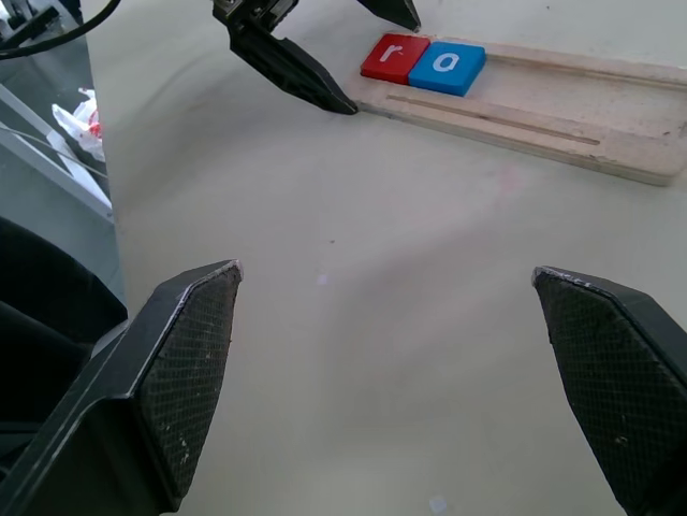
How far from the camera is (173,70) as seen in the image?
329 mm

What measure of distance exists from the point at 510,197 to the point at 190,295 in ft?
0.483

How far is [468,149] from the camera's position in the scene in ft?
0.647

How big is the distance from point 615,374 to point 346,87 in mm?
217

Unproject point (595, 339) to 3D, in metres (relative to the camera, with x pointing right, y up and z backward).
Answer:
(0.047, -0.015, -0.076)

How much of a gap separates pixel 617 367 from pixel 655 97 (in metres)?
0.171

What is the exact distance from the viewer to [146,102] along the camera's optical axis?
1.046 ft

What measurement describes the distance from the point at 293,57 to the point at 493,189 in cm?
12.9

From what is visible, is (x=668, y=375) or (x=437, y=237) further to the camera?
(x=437, y=237)

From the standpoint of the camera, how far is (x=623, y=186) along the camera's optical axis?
166 mm

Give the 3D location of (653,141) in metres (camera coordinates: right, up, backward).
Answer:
(0.130, 0.048, -0.172)

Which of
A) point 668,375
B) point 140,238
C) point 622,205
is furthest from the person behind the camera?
point 140,238

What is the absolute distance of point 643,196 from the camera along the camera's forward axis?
0.162 meters

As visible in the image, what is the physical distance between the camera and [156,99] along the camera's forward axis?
31.7 cm

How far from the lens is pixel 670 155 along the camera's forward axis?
0.547ft

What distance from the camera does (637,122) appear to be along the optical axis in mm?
179

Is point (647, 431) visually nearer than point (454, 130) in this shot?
Yes

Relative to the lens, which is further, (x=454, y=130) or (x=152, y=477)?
(x=454, y=130)

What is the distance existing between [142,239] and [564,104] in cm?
23.0

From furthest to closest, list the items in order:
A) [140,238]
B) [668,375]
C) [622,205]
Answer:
[140,238] > [622,205] > [668,375]

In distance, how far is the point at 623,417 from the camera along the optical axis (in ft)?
0.225

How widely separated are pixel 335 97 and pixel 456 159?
0.078 m

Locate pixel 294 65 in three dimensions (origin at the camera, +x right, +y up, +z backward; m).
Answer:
(-0.024, 0.105, -0.231)
